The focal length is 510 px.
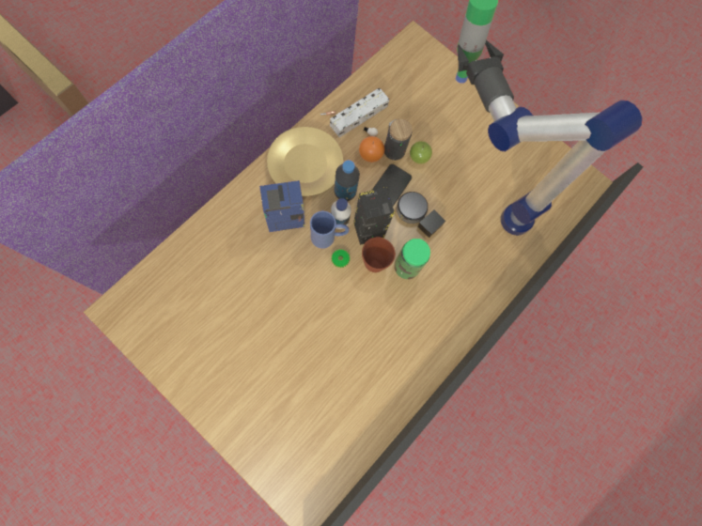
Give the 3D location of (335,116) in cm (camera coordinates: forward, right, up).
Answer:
(144.2, -4.5, 41.9)

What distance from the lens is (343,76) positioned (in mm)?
2079

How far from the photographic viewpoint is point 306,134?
145.1 cm

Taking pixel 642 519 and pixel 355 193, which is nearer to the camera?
pixel 355 193

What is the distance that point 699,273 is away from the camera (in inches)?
83.66

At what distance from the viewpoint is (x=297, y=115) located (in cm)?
200.3

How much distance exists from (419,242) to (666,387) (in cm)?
141.3

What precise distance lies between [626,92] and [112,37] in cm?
235.1

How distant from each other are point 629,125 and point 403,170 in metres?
0.63

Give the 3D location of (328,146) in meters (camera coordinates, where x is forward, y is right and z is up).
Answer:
(1.446, -0.064, 0.334)

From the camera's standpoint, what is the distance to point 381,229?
1301 mm

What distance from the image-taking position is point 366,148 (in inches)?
55.05

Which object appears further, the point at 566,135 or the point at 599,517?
the point at 599,517

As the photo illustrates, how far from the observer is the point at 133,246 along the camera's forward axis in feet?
5.73

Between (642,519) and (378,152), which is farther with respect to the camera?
(642,519)

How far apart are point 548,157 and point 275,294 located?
89.0 cm

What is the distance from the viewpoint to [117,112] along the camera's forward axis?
4.011ft
